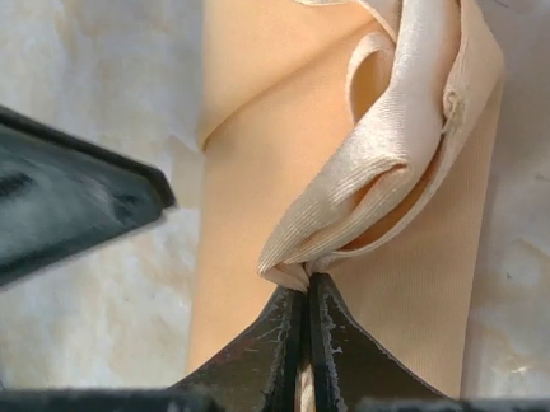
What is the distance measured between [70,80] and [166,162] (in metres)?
0.085

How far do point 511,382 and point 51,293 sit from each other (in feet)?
0.867

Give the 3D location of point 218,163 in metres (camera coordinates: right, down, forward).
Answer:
(-0.021, -0.016, 0.209)

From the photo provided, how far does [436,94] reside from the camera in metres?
0.120

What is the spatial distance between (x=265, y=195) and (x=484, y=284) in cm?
7.9

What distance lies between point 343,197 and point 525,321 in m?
0.064

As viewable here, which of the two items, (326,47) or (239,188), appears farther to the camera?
(239,188)

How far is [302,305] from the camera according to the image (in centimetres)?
11.9

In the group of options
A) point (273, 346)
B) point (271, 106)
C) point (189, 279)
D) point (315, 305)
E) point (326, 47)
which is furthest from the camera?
point (189, 279)

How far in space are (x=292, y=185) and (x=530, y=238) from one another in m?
0.076

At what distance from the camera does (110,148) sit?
268mm

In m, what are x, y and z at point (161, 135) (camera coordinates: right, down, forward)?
(-0.048, -0.030, 0.241)

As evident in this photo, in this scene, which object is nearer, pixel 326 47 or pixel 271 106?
pixel 326 47

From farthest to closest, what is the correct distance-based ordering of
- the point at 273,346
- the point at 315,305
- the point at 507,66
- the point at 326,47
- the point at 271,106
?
the point at 271,106
the point at 326,47
the point at 507,66
the point at 315,305
the point at 273,346

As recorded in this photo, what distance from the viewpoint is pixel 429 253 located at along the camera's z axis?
152mm

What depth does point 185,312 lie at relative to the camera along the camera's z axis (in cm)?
24.4

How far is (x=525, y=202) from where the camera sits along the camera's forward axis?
13.9 centimetres

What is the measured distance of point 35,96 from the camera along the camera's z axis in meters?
0.313

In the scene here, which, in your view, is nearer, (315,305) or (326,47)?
(315,305)

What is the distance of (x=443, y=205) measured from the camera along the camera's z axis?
0.148 metres

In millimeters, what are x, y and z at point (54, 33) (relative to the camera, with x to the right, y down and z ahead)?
(-112, -88, 292)

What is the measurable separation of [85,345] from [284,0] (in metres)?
0.225

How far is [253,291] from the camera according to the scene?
0.669 feet
